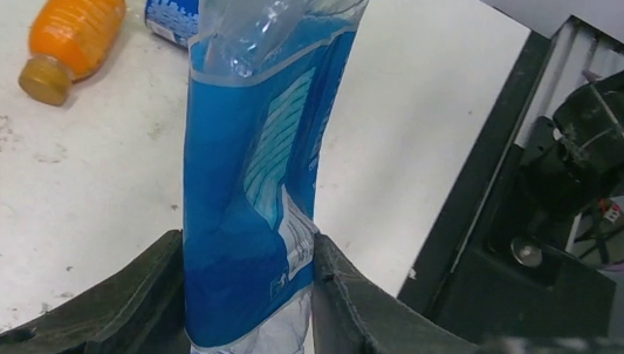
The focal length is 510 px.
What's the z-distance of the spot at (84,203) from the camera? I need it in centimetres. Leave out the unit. 39.2
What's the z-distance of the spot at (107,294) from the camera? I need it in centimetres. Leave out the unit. 9.1
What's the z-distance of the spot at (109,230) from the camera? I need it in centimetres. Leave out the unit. 38.7
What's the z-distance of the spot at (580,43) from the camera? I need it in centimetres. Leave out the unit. 68.2
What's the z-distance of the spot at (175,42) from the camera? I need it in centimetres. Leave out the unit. 48.8
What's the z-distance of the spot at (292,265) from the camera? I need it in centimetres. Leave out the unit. 12.0
